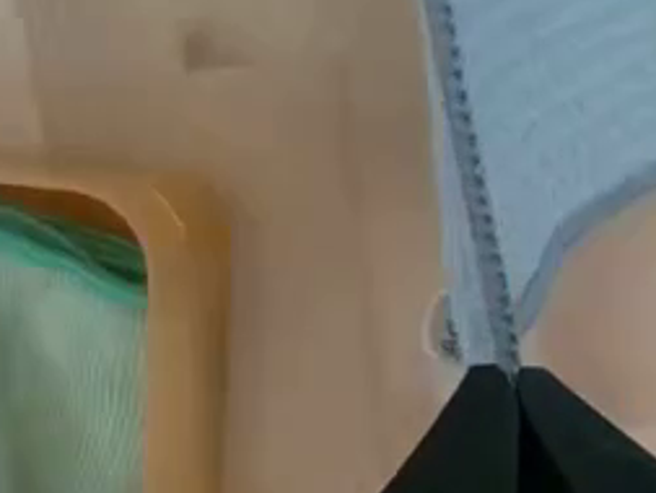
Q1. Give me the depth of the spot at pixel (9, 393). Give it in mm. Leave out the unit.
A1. 265

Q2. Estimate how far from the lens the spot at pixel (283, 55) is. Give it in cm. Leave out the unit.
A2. 24

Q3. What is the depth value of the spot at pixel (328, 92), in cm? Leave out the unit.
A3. 24

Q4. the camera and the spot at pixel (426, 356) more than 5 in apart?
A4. yes

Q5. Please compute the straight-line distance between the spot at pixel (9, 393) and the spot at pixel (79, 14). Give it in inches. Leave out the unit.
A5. 4

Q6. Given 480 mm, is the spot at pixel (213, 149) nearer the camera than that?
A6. yes

